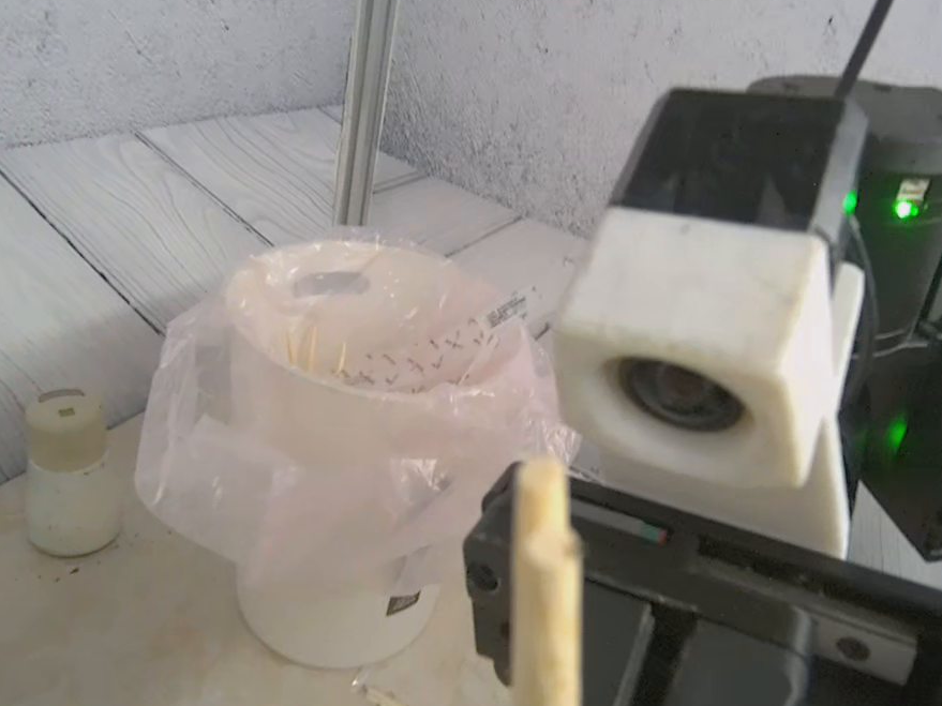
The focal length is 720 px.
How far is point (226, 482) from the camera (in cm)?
36.3
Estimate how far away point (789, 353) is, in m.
0.084
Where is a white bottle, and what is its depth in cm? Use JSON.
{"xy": [70, 485], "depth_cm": 51.1}
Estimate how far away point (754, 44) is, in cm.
64.1
